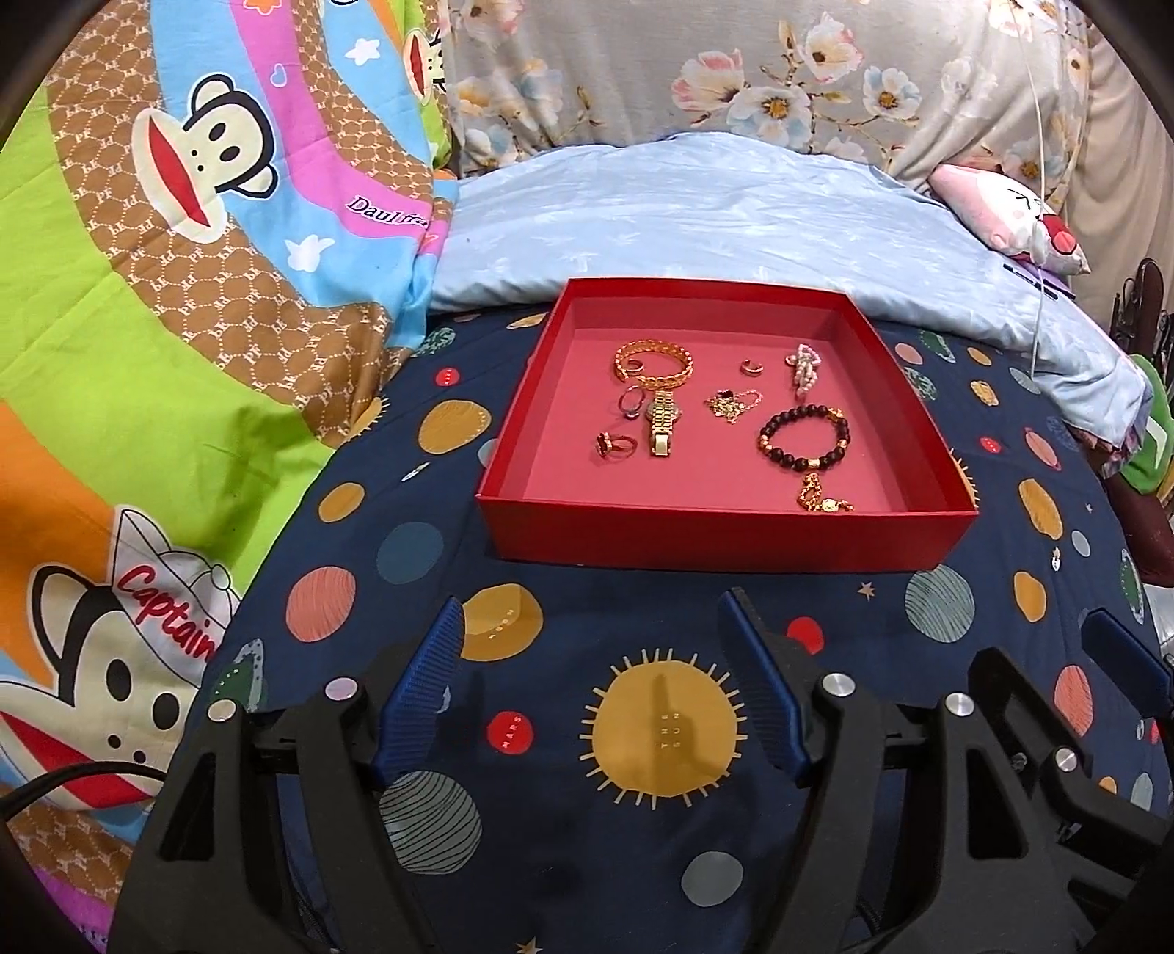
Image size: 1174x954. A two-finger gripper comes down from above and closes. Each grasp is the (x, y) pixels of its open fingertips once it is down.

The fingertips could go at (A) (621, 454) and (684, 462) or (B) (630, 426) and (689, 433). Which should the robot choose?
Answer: B

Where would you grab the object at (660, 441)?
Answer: [[627, 412], [695, 430]]

